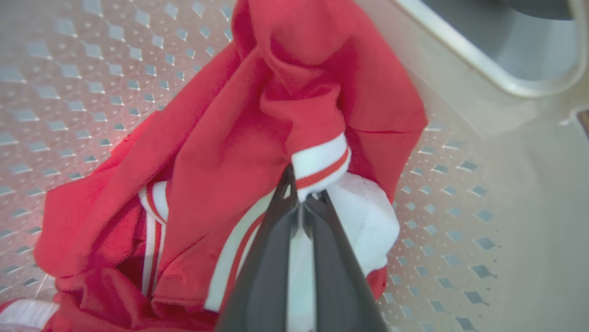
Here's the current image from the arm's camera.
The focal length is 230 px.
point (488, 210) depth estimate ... 4.3 inches
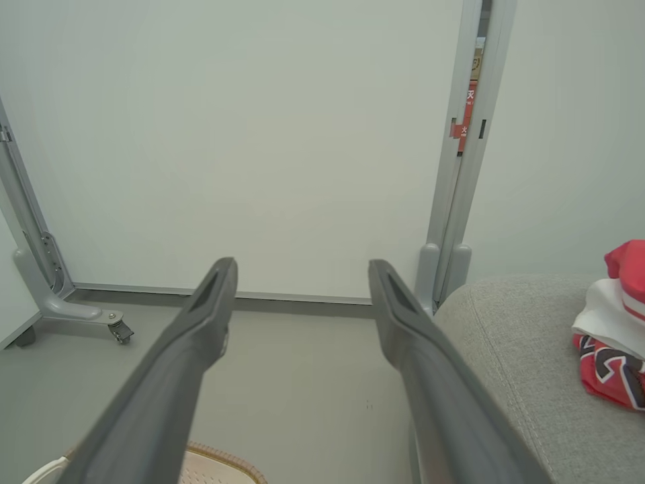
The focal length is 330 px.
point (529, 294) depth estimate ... 16.0 inches
